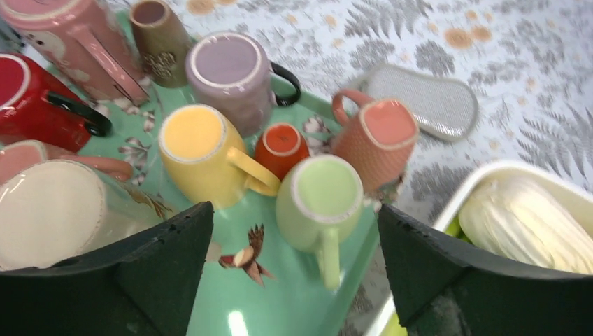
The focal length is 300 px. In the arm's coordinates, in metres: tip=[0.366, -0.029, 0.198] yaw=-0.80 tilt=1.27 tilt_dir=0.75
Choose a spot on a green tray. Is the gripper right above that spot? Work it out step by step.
Green tray: pixel (279, 295)
Spot straight below the gripper: (287, 255)
Error right in the picture ≈ -0.008 m
Error up in the picture ≈ -0.038 m
Picture right, in the arm's axes = (cos(yaw), sin(yaw)) = (cos(-0.80), sin(-0.80)) = (0.697, -0.717)
Picture up, in the arm's axes = (-sin(yaw), cos(yaw)) = (0.717, 0.697)
Move = error right × picture right + error up × picture up = -0.008 × (0.697, -0.717) + (-0.038) × (0.717, 0.697) = (-0.033, -0.021) m
Goal = tip + move = (0.366, -0.029) + (-0.033, -0.021) = (0.333, -0.050) m
Distance to move = √((-0.033)² + (-0.021)²) = 0.039 m
Lined up (within 0.02 m)? 0.039 ≥ 0.02, so no
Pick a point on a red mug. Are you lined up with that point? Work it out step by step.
Red mug: pixel (35, 105)
Spot straight below the gripper: (287, 255)
Error right in the picture ≈ -0.242 m
Error up in the picture ≈ 0.126 m
Picture right, in the arm's axes = (cos(yaw), sin(yaw)) = (cos(-0.80), sin(-0.80)) = (0.697, -0.717)
Picture up, in the arm's axes = (-sin(yaw), cos(yaw)) = (0.717, 0.697)
Move = error right × picture right + error up × picture up = -0.242 × (0.697, -0.717) + 0.126 × (0.717, 0.697) = (-0.078, 0.261) m
Goal = tip + move = (0.366, -0.029) + (-0.078, 0.261) = (0.288, 0.232) m
Distance to move = √((-0.078)² + 0.261²) = 0.272 m
Lined up (within 0.02 m)? 0.272 ≥ 0.02, so no
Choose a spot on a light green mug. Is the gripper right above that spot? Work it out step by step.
Light green mug: pixel (325, 200)
Spot straight below the gripper: (287, 255)
Error right in the picture ≈ 0.027 m
Error up in the picture ≈ 0.029 m
Picture right, in the arm's axes = (cos(yaw), sin(yaw)) = (cos(-0.80), sin(-0.80)) = (0.697, -0.717)
Picture up, in the arm's axes = (-sin(yaw), cos(yaw)) = (0.717, 0.697)
Move = error right × picture right + error up × picture up = 0.027 × (0.697, -0.717) + 0.029 × (0.717, 0.697) = (0.040, 0.001) m
Goal = tip + move = (0.366, -0.029) + (0.040, 0.001) = (0.406, -0.028) m
Distance to move = √(0.040² + 0.001²) = 0.040 m
Lined up (within 0.02 m)? 0.040 ≥ 0.02, so no
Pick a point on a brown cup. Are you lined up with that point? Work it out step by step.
Brown cup: pixel (157, 36)
Spot straight below the gripper: (287, 255)
Error right in the picture ≈ -0.143 m
Error up in the picture ≈ 0.216 m
Picture right, in the arm's axes = (cos(yaw), sin(yaw)) = (cos(-0.80), sin(-0.80)) = (0.697, -0.717)
Picture up, in the arm's axes = (-sin(yaw), cos(yaw)) = (0.717, 0.697)
Move = error right × picture right + error up × picture up = -0.143 × (0.697, -0.717) + 0.216 × (0.717, 0.697) = (0.055, 0.253) m
Goal = tip + move = (0.366, -0.029) + (0.055, 0.253) = (0.421, 0.224) m
Distance to move = √(0.055² + 0.253²) = 0.259 m
Lined up (within 0.02 m)? 0.259 ≥ 0.02, so no
